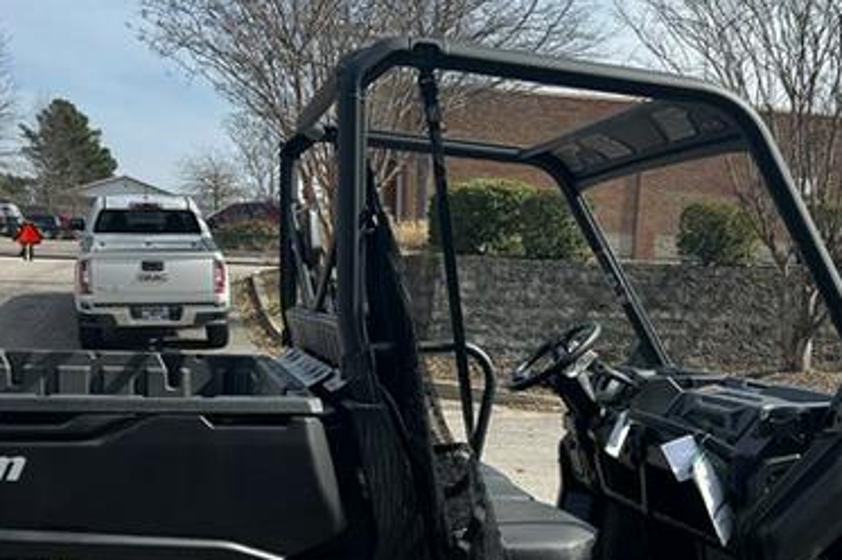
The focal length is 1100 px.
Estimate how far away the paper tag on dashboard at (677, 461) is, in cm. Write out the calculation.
Edges: (672, 439), (690, 479)
Physical size: about 12.6 cm
Size in the image = sqrt((690 - 672)^2 + (479 - 439)^2) = 44 px
Distance = focal length * physical size / size in the image = 1100 * 12.6 / 44 = 315.0 cm
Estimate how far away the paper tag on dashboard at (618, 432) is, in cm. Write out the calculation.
Edges: (628, 411), (609, 456)
Physical size: about 16.2 cm
Size in the image = sqrt((628 - 609)^2 + (456 - 411)^2) = 49 px
Distance = focal length * physical size / size in the image = 1100 * 16.2 / 49 = 363.7 cm
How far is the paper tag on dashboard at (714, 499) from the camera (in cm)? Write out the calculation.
Edges: (697, 456), (730, 539)
Physical size: about 25.5 cm
Size in the image = sqrt((730 - 697)^2 + (539 - 456)^2) = 89 px
Distance = focal length * physical size / size in the image = 1100 * 25.5 / 89 = 315.2 cm
